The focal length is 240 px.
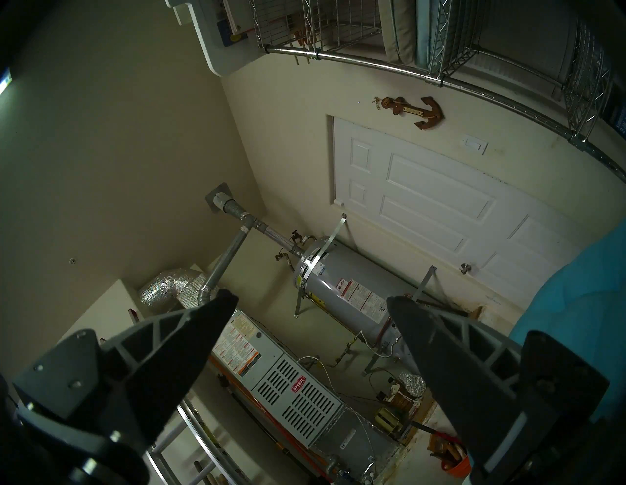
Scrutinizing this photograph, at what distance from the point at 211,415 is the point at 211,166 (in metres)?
2.077

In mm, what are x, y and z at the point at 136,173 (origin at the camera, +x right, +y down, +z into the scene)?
(-1388, -530, 1723)

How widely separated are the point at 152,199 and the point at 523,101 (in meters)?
2.517

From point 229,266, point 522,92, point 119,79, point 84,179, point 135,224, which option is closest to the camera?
point 522,92

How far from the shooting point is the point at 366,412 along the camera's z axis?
1787mm

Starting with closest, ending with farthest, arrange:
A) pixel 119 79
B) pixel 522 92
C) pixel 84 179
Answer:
pixel 522 92 → pixel 119 79 → pixel 84 179

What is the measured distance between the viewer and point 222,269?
2.069 metres

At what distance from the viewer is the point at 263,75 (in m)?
1.545

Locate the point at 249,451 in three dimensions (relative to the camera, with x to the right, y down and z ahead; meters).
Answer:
(-0.382, 1.293, 1.262)

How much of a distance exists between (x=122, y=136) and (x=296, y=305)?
211.4 centimetres

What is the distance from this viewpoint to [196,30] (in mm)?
634

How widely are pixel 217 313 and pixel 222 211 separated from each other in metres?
2.753

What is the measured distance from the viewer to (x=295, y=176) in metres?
2.187

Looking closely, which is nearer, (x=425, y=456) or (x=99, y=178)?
(x=425, y=456)

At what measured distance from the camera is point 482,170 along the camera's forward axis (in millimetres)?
1045

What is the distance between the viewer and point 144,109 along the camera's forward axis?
1520 millimetres

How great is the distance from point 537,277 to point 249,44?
188.0 cm

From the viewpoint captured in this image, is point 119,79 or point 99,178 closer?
point 119,79

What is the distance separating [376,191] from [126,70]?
6.311 feet

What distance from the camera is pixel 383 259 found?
2159 millimetres

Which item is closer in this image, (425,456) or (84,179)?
(425,456)

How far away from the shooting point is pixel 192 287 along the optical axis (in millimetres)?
2116

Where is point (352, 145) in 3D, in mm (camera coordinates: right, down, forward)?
(269, -629, 1536)
